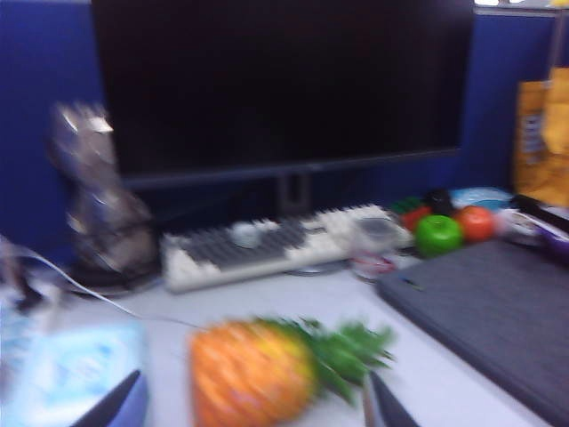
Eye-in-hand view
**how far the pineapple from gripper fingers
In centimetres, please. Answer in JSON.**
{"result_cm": 28.0}

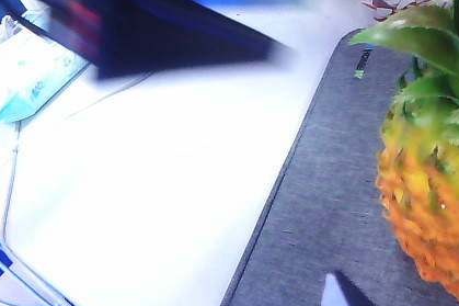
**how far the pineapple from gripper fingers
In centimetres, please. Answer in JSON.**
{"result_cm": 16.6}

